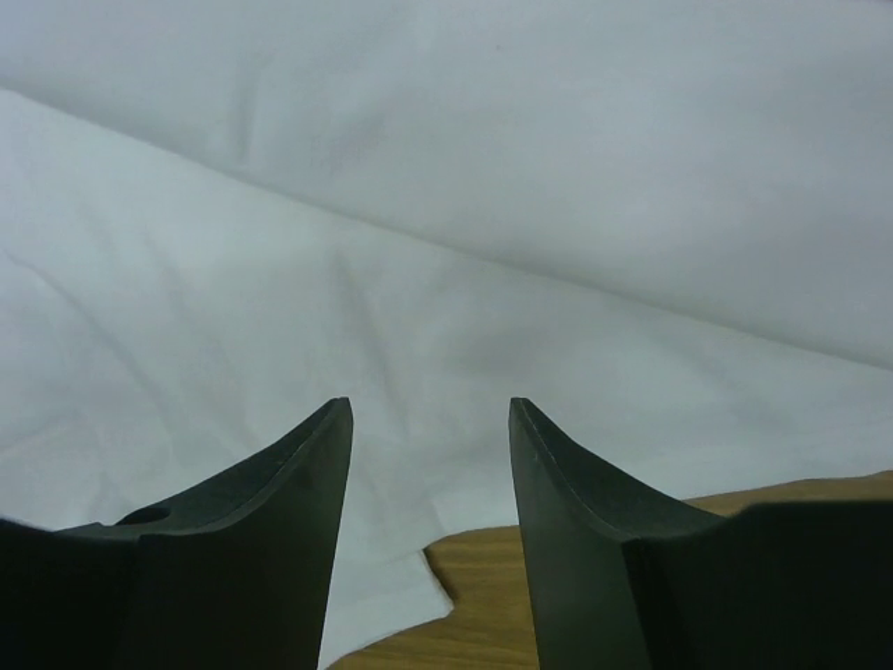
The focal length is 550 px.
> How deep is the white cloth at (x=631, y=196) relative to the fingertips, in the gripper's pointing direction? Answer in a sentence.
To be level with the white cloth at (x=631, y=196), the gripper must still advance 0.071 m.
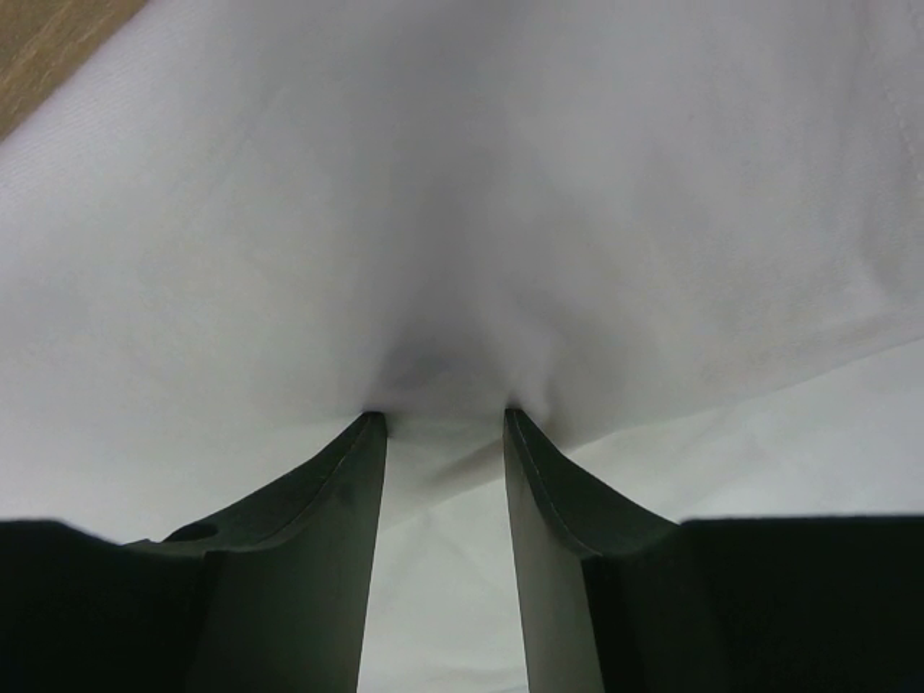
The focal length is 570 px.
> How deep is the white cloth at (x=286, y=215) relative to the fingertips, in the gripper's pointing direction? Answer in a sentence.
To be level with the white cloth, the gripper must still advance 0.015 m.
